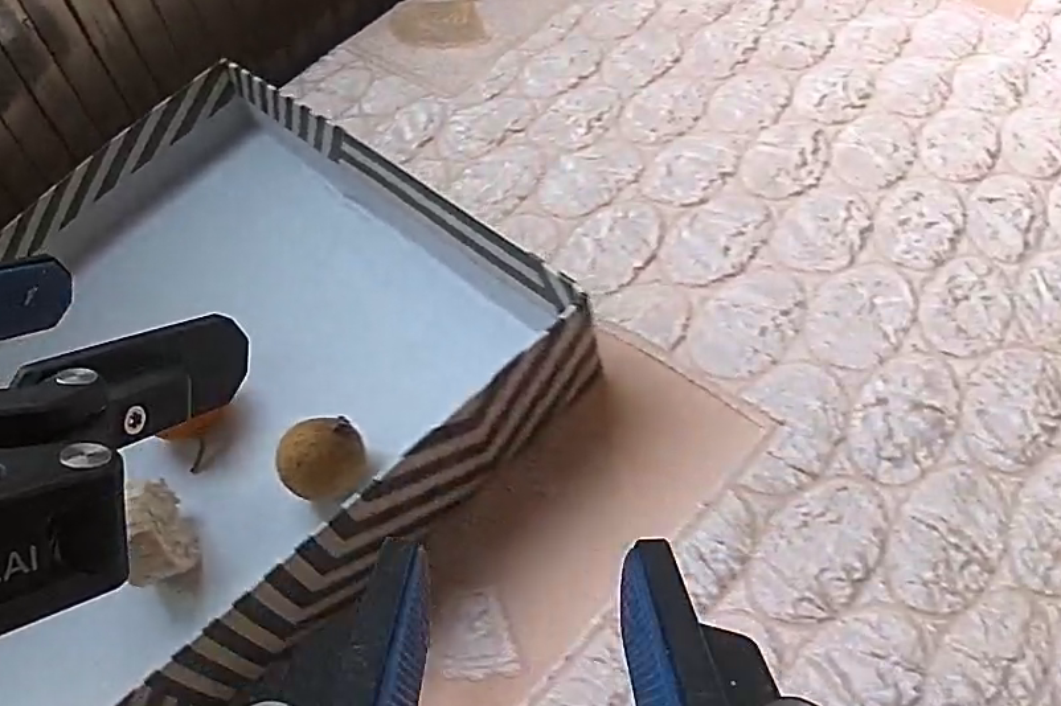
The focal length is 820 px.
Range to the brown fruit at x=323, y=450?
8.5 in
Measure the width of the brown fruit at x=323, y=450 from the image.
1.0 in
